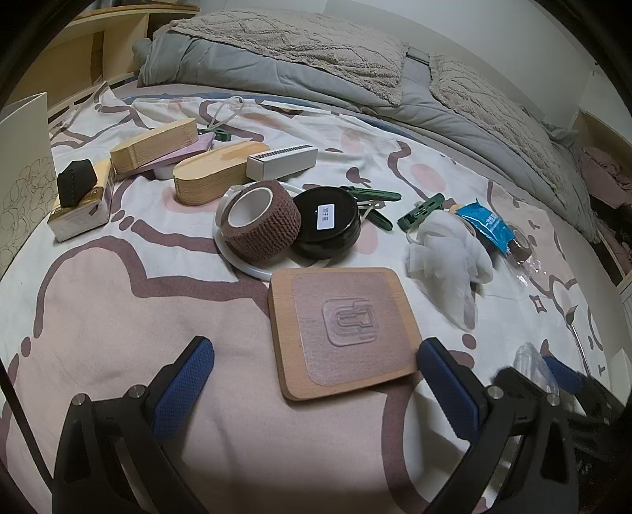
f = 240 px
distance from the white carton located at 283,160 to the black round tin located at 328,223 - 7.7 centimeters
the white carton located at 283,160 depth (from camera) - 17.4 centimeters
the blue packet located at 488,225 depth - 19.0 centimeters
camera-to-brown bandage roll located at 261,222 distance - 11.4 centimeters
